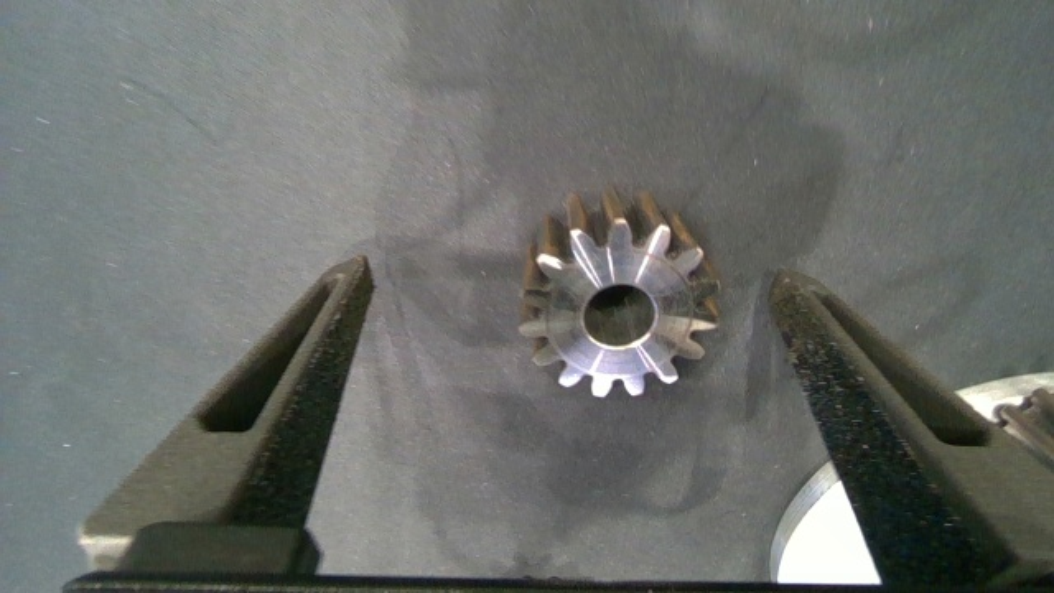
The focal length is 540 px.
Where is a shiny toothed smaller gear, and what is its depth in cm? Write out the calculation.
Location: (620, 285)
Edge pixels: (524, 286), (713, 302)
Size in the image = √((713 − 524)² + (302 − 286)²) = 190 px
True size ≈ 4.1 cm
Depth = focal length × true size / size in the image = 540 × 4.1 / 190 = 11.7 cm
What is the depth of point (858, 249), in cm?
13.2
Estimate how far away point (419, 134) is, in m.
0.122
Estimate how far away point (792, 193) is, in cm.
12.6
